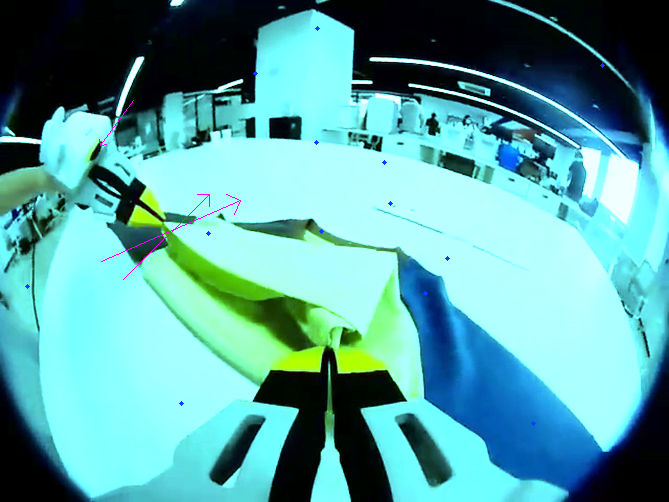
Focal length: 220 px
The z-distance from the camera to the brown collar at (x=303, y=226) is 0.292 metres.
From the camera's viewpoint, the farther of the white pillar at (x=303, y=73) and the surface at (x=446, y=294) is the white pillar at (x=303, y=73).
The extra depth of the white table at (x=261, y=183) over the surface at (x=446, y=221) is 0.106 metres.
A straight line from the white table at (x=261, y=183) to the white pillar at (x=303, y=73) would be 2.620 metres long.
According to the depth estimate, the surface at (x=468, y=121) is 4.276 metres from the camera.
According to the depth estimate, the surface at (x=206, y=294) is 0.183 metres from the camera.
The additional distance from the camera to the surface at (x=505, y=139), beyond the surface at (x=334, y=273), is 3.352 metres.
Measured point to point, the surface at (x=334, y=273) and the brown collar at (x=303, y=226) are 0.133 metres apart.
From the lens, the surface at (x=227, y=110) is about 4.814 metres away.
